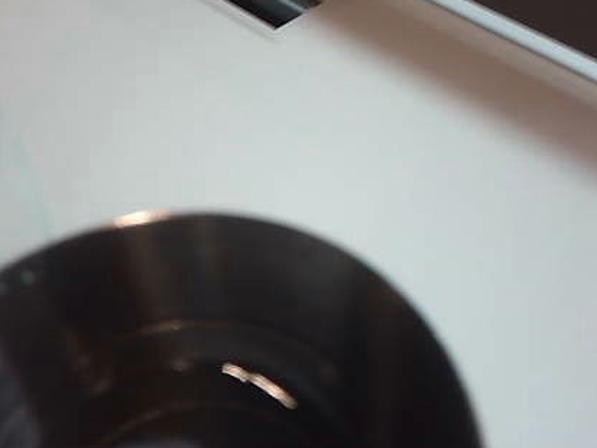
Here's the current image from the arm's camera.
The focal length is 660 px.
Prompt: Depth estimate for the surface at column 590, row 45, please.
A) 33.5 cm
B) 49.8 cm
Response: B)

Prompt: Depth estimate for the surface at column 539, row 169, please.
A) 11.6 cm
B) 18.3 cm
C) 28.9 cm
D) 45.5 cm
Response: D)

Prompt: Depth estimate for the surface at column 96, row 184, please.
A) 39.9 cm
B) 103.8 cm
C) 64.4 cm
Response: A)

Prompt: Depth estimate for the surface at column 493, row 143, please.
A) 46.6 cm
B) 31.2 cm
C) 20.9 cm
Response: A)

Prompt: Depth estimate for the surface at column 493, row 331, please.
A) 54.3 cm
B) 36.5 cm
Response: B)

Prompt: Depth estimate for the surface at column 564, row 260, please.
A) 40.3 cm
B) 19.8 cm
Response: A)

